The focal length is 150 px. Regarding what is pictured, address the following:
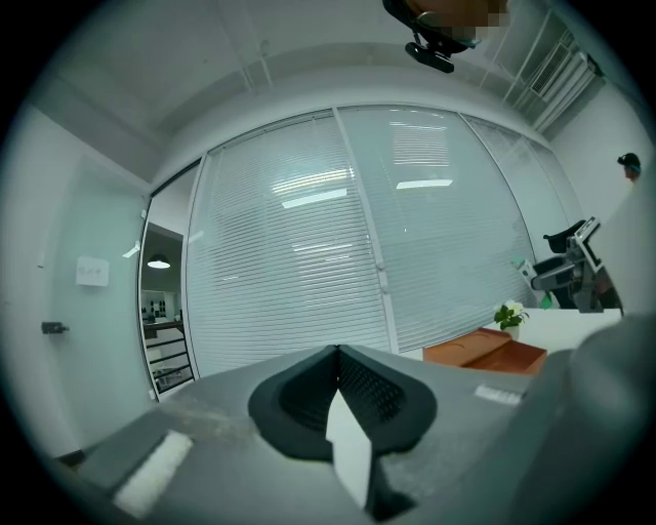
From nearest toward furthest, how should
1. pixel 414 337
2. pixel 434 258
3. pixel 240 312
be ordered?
pixel 414 337
pixel 434 258
pixel 240 312

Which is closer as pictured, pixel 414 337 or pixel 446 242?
pixel 414 337

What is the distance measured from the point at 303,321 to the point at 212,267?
57.8 centimetres

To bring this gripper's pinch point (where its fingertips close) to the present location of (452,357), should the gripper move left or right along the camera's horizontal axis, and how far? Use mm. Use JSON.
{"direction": "right", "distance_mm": 323}

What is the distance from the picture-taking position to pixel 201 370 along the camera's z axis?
62.4cm

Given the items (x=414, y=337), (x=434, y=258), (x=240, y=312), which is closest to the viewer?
(x=414, y=337)

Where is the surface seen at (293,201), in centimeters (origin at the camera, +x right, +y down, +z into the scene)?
(-18.2, -31.0, 72.9)

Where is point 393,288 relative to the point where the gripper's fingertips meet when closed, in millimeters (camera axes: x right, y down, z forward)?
(252, 50, 499)

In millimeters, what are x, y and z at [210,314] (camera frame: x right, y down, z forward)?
(-629, 267, 674)

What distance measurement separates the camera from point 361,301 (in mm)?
615

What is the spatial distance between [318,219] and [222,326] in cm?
71.2

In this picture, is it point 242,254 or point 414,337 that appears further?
point 242,254

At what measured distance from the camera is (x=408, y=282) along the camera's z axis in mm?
607

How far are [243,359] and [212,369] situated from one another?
24.9cm

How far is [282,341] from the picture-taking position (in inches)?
24.31

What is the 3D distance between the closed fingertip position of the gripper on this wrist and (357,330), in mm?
544

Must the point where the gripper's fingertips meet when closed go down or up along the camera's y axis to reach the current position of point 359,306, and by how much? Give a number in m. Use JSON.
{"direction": "down", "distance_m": 0.121}

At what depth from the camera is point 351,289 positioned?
0.63m

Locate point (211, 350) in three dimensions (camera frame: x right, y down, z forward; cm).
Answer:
(-63.1, 46.2, 64.0)

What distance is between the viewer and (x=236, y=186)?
2.614 ft

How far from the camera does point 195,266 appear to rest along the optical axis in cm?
73.3

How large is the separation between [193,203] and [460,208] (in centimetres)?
161.1

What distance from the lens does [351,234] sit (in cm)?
66.9

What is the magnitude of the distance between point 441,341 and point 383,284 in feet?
1.23

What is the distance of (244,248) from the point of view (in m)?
0.71

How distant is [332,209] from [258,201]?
406 mm
